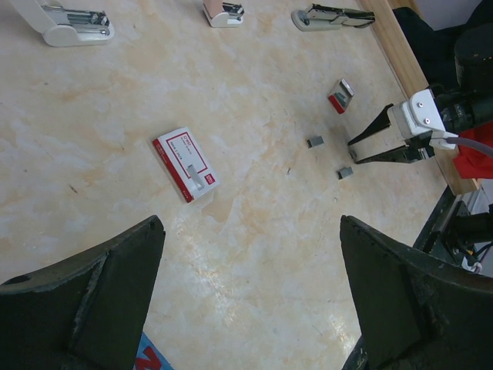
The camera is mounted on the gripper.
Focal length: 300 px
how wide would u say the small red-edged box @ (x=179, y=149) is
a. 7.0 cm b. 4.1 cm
b.

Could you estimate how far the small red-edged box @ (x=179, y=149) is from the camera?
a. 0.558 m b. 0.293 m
b.

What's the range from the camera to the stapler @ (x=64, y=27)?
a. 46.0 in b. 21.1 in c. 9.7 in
c.

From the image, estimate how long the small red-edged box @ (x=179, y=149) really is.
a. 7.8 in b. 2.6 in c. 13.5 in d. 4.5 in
b.

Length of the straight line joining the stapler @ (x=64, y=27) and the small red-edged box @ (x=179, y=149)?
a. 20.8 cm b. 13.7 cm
b.

